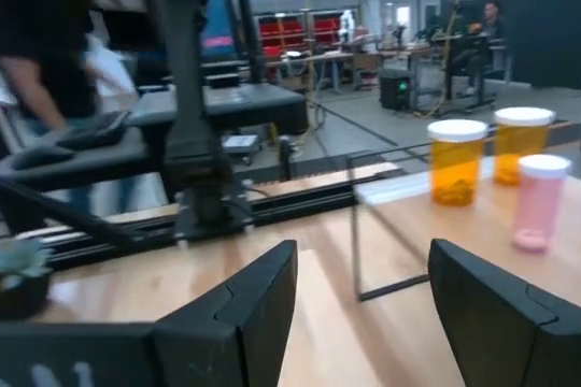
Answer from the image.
The correct sideways move for the gripper to avoid the white cap at <450, 130> is to the left.
Taking the pink bottle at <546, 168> as reference, the white cap at <450, 130> appears on the left side in the photo.
